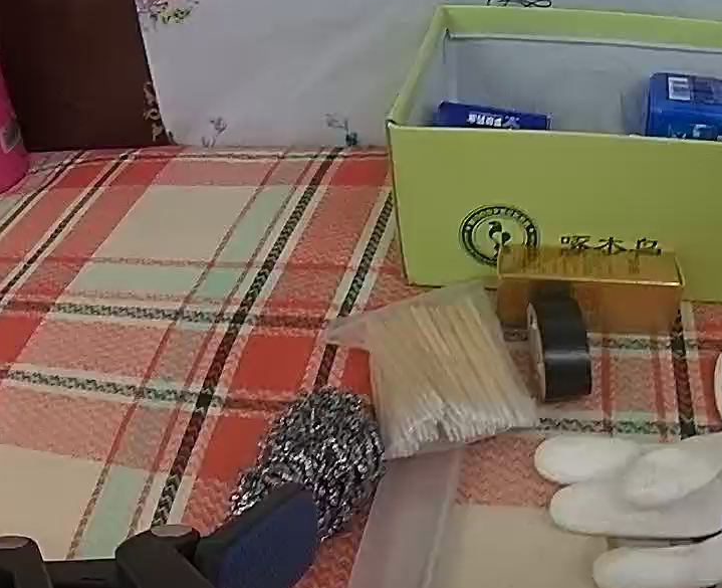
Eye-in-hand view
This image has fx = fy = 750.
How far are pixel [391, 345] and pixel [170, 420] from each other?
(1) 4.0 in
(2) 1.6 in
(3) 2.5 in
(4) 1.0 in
(1)
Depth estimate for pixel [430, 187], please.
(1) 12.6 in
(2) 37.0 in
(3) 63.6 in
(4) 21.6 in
(1)
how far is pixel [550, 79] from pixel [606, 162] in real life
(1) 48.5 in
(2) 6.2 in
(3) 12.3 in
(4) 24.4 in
(2)
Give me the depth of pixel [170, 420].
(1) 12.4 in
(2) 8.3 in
(1)
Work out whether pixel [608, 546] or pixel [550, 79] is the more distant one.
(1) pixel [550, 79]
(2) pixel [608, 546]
(1)
